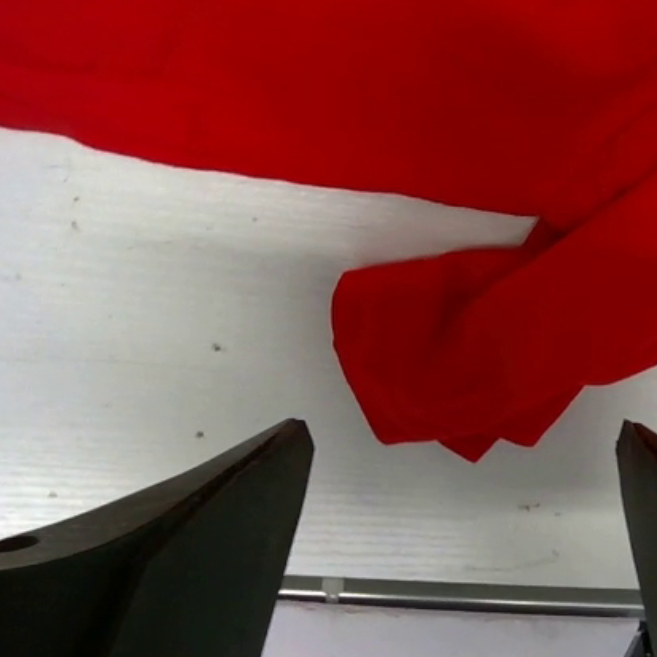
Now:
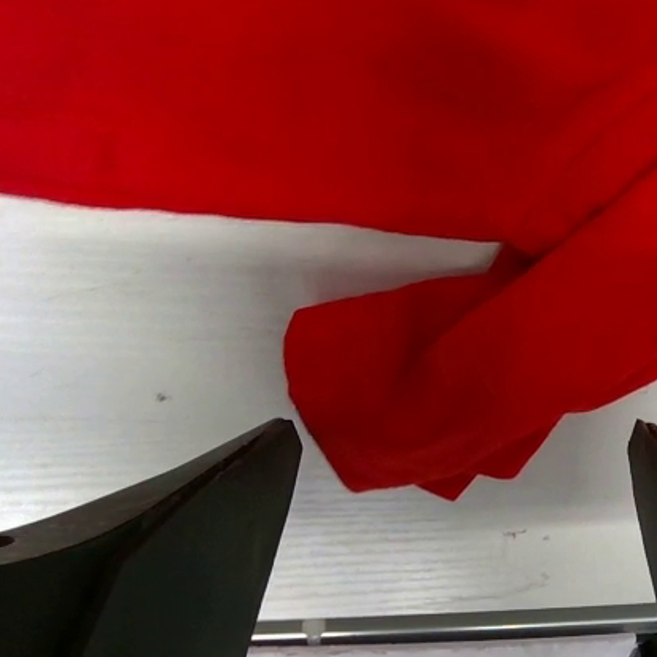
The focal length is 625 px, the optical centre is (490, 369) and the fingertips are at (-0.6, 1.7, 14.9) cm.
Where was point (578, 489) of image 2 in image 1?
[590, 467]
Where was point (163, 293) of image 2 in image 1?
[228, 250]
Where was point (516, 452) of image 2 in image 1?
[536, 420]
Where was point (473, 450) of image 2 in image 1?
[496, 412]
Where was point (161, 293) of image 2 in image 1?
[226, 249]
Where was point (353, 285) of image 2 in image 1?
[398, 252]
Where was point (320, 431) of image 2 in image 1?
[358, 383]
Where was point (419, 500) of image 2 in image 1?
[442, 461]
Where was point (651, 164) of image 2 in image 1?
out of view
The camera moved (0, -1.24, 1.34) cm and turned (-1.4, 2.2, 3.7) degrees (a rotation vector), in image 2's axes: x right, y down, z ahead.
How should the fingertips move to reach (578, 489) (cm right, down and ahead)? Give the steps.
Same point in image 1: (590, 467)
Lens distortion: small
Corrected for the turn = (590, 467) rotated by (1.4, -2.2, -3.7) degrees = (571, 445)
Parallax in y = 445 - 489 = -44 px
Pixels from centre = 445 - 369 = 76 px
Depth = (focal length * move down - pixels from centre * move ahead) / parallax = (625 * (-1.24) - 76 * 1.34) / (-44) = (-775 - 101.84) / (-44) = -876.84 / (-44) = 19.9 cm
Right of the camera = (x - centre x) * depth / focal length = (578 - 490) * 19.9 / 625 = 2.8 cm
Down from the camera = (y - centre y) * depth / focal length = (489 - 369) * 19.9 / 625 = 3.8 cm
From the fingertips = (right, down, depth) - fingertips = (2.8, 3.8, 19.9) - (-0.6, 1.7, 14.9) = (3.4, 2.1, 5.0) cm
Is that point where the fingertips would close? no
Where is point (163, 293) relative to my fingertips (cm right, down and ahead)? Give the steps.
Same point in image 1: (228, 250)
Lens distortion: small
Corrected for the turn = (228, 250) rotated by (1.4, -2.2, -3.7) degrees = (190, 250)
Parallax in y = 250 - 293 = -43 px
Pixels from centre = 250 - 369 = -119 px
Depth = (focal length * move down - pixels from centre * move ahead) / parallax = (625 * (-1.24) - (-119) * 1.34) / (-43) = (-775 - (-159.46)) / (-43) = -615.54 / (-43) = 14.3 cm
Right of the camera = (x - centre x) * depth / focal length = (163 - 490) * 14.3 / 625 = -7.5 cm
Down from the camera = (y - centre y) * depth / focal length = (293 - 369) * 14.3 / 625 = -1.7 cm
From the fingertips = (right, down, depth) - fingertips = (-7.5, -1.7, 14.3) - (-0.6, 1.7, 14.9) = (-6.9, -3.4, -0.6) cm
Is that point where the fingertips would close? no
